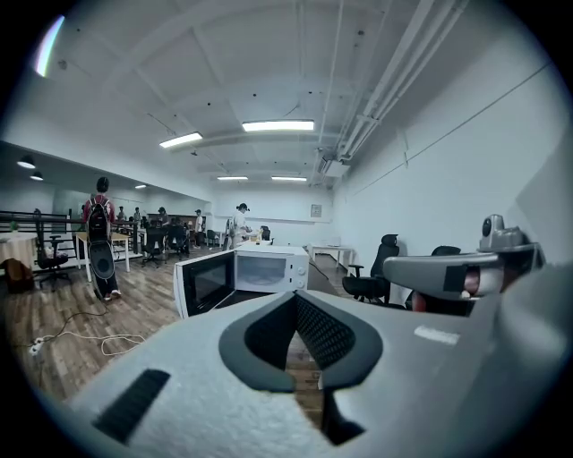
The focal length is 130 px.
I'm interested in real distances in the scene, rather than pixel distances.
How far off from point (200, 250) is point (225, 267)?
5.272 metres

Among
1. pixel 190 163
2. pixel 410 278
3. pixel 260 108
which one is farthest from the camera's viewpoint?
pixel 190 163

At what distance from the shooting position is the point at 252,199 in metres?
5.633

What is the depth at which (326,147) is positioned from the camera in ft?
10.257

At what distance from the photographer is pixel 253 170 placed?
16.197 ft

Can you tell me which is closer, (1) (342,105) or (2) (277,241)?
(1) (342,105)

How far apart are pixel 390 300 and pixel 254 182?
5875 mm

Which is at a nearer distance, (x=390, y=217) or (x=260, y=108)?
(x=390, y=217)

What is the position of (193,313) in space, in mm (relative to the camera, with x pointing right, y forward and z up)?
(-363, 402, -332)

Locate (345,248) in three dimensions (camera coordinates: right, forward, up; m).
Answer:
(1.355, 3.106, -0.517)

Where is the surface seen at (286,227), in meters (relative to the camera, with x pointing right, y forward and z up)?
(-0.082, 5.650, -0.032)

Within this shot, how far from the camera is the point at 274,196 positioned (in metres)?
5.596

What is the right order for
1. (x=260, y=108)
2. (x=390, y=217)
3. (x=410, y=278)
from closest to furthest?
(x=410, y=278) < (x=390, y=217) < (x=260, y=108)

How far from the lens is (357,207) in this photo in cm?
321.9

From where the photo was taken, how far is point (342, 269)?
3.769m

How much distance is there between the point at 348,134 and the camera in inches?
98.19

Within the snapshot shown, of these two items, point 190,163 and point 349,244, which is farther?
point 190,163

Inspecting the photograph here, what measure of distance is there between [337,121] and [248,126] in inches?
76.15

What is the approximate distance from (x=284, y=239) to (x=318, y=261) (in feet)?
5.876

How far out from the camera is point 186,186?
442.7 cm

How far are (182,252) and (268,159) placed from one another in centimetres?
439.3

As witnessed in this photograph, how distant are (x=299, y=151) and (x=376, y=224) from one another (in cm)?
301.2

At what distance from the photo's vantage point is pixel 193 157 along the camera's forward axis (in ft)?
13.374
